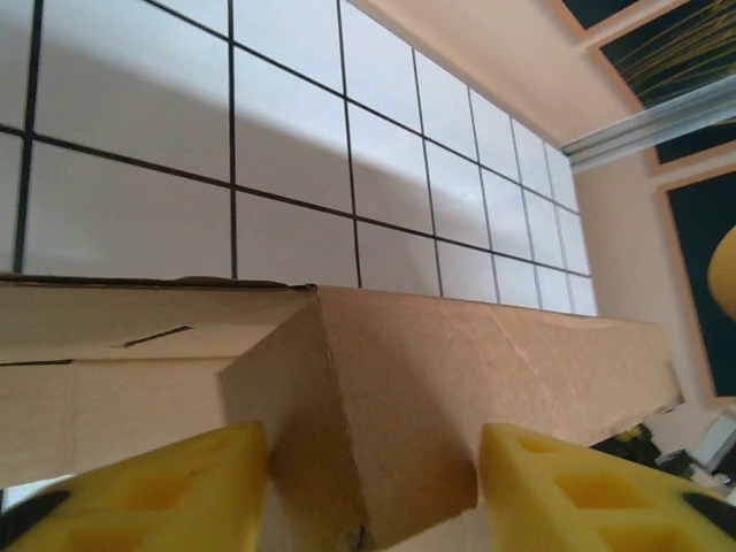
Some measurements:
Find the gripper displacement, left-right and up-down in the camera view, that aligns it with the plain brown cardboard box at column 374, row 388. Right 0.000 meters, up 0.018 meters
